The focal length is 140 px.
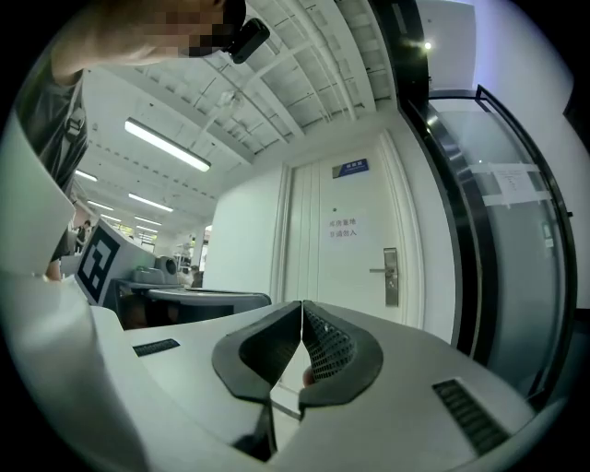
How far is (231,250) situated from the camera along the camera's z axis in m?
1.425

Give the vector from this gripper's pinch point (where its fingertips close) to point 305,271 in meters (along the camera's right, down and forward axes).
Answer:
(0.062, 0.201, 0.847)

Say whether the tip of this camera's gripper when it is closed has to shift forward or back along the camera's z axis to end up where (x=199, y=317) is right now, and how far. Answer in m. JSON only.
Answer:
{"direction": "back", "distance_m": 0.028}

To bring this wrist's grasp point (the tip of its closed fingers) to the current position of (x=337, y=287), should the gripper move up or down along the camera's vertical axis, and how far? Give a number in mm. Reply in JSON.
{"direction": "down", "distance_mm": 267}

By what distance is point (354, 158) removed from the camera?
1.015 m

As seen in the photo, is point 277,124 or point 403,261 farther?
point 277,124

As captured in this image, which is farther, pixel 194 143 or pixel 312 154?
pixel 194 143

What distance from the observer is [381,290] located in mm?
675

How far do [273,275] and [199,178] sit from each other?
250.2cm

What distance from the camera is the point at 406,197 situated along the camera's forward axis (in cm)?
69.0

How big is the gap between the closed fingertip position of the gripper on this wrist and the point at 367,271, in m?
0.779

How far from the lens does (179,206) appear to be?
304.3 centimetres

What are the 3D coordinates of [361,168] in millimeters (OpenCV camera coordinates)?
(492, -515, 954)

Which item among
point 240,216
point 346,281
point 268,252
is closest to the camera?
point 346,281

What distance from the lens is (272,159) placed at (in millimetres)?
1576

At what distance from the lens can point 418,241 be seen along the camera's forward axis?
597 mm

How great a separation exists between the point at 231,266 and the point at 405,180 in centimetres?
164.0

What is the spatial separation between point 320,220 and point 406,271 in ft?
2.107

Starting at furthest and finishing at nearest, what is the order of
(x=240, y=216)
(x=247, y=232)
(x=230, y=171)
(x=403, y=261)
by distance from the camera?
(x=230, y=171) > (x=240, y=216) > (x=247, y=232) > (x=403, y=261)

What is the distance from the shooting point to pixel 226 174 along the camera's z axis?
224.3cm

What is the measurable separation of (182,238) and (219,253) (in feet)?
9.716

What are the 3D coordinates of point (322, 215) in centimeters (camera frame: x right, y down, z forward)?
(18.2, -14.9, 102.0)

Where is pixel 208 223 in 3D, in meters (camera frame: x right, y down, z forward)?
(-2.007, -0.264, 2.829)

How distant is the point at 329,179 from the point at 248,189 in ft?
3.412

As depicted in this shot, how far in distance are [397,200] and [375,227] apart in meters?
0.216

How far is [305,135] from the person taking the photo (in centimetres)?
140.8
